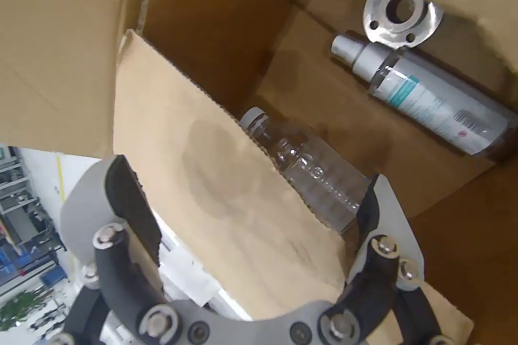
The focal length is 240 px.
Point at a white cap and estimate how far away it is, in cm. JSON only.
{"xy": [366, 59], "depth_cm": 18.3}
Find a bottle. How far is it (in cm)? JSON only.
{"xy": [437, 100], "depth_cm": 16.4}
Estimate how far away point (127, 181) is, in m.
0.10
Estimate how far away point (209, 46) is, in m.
0.18
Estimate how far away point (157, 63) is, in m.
0.13
